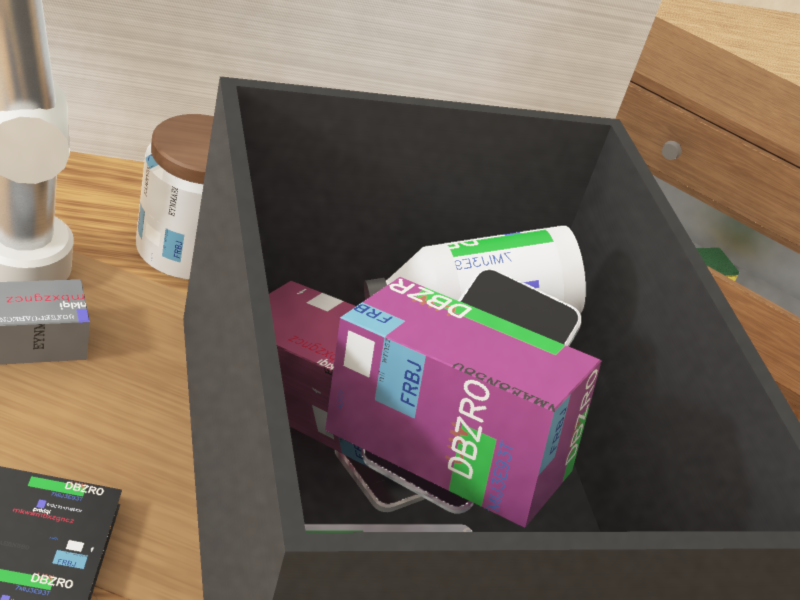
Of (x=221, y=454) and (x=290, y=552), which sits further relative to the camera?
(x=221, y=454)

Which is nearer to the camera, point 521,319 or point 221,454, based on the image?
point 221,454

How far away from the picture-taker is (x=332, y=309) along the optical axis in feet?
2.732

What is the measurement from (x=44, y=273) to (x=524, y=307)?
15.09 inches

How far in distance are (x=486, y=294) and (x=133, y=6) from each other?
56.2 centimetres

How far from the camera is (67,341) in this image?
2.828 feet

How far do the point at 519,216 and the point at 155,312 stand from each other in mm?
296

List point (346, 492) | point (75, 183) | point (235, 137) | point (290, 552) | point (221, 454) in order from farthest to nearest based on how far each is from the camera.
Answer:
point (75, 183) > point (346, 492) > point (235, 137) > point (221, 454) > point (290, 552)

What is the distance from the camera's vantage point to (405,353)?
2.085ft

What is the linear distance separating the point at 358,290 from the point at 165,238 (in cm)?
16.1

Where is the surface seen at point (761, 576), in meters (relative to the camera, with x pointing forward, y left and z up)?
(0.593, -0.181, -0.138)

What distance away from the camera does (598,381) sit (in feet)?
2.877

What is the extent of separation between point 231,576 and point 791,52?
325.2cm

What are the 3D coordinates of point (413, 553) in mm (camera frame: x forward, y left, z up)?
(527, -6, -113)

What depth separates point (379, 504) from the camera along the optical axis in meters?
0.824

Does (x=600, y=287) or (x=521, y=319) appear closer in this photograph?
(x=521, y=319)

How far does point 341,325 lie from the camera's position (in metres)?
0.651

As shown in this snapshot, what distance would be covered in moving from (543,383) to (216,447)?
0.219 meters

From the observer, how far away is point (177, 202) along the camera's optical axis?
92.5 centimetres

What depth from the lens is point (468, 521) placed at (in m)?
0.840

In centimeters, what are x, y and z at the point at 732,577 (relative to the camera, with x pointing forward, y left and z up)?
(58.9, -16.5, -13.8)

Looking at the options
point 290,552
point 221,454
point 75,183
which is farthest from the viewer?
point 75,183

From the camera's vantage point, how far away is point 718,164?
1691 mm
